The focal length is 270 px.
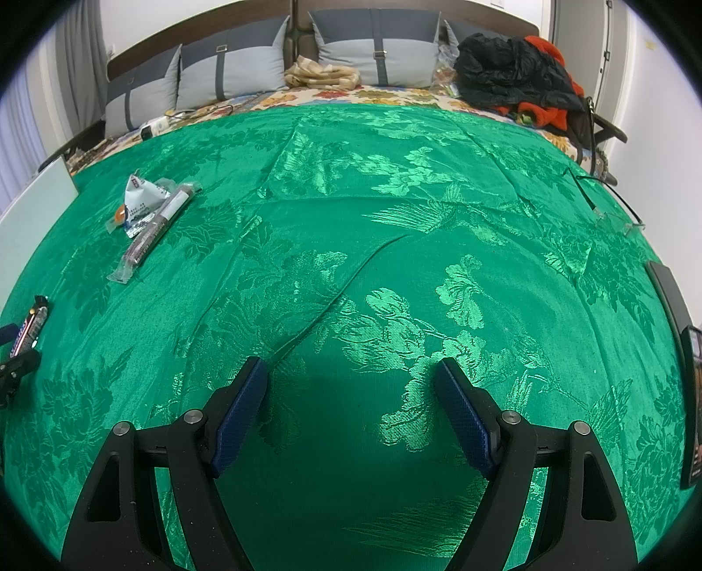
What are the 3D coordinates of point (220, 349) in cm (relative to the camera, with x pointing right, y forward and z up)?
(-6.6, 12.7, -3.0)

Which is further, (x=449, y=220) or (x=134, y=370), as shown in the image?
(x=449, y=220)

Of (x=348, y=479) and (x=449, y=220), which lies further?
(x=449, y=220)

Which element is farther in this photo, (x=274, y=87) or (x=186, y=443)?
(x=274, y=87)

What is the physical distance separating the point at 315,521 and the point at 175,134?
2.033 ft

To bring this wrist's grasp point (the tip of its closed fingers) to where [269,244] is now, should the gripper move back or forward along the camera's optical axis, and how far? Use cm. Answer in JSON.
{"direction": "forward", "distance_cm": 4.4}

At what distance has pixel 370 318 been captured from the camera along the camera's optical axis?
0.138 meters

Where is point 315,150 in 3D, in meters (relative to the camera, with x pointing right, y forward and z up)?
(-0.034, 0.268, 0.155)

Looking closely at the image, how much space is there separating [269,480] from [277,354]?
0.061m

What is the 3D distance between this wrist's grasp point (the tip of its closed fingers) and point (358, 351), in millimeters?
9

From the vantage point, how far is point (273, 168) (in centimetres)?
24.5

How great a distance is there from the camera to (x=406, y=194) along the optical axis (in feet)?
0.683

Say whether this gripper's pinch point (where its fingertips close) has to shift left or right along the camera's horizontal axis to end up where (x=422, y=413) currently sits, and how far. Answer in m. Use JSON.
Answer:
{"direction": "right", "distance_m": 0.032}

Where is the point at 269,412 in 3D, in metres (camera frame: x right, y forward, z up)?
(-0.035, 0.110, -0.054)

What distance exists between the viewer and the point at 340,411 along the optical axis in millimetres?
110

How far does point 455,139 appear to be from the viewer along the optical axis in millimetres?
301

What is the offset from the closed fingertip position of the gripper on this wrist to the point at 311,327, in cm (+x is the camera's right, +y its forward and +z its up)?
(-1.9, 0.6, 1.8)

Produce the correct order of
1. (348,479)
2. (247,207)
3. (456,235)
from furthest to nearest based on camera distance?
(247,207), (456,235), (348,479)

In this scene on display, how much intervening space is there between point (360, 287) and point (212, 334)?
0.087 m

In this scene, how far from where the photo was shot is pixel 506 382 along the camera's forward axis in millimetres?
113

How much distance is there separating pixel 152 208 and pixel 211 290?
0.128 m

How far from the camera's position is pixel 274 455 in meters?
0.098

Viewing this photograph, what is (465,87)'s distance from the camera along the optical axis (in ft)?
2.521

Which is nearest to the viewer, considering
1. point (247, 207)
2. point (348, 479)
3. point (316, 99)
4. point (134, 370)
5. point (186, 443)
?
point (186, 443)

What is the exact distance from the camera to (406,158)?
0.832 feet

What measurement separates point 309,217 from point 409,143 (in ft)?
0.601

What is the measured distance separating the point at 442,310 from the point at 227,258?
5.44 inches
